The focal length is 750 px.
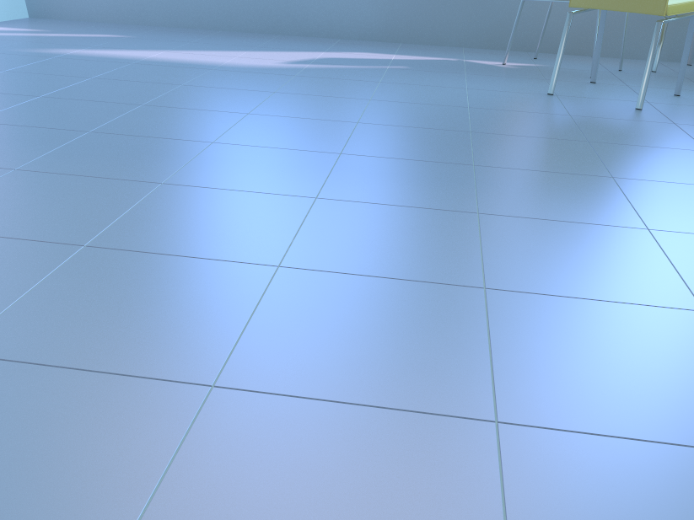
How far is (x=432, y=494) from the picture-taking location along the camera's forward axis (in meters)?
0.77

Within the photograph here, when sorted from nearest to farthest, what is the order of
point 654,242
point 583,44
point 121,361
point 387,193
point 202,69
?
point 121,361 < point 654,242 < point 387,193 < point 202,69 < point 583,44

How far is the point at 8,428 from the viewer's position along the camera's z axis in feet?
2.73

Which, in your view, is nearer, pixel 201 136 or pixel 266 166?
pixel 266 166

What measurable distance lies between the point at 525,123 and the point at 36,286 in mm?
1769

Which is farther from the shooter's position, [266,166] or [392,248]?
[266,166]

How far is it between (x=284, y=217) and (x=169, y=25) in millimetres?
3331

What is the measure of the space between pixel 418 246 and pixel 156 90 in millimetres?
1597

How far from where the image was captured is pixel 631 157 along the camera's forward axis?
2.14m

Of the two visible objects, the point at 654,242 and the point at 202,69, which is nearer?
the point at 654,242

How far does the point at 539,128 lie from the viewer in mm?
2422

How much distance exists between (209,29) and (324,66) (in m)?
1.35

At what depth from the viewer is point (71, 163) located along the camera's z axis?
1782 mm

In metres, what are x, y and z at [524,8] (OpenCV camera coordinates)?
(0.98, -1.38, 4.15)

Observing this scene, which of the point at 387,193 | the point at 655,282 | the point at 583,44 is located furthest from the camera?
the point at 583,44

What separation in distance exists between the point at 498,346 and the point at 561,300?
21 centimetres

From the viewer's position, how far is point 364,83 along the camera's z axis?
3031mm

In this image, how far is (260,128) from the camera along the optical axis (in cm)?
222

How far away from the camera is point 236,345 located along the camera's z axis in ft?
3.39

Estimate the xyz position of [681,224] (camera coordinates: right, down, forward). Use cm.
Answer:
(72, -8, 162)

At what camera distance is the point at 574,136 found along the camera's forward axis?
92.0 inches

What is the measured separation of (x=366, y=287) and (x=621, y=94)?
2.28m

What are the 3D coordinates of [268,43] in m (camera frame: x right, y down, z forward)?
(-0.42, -1.16, 4.00)
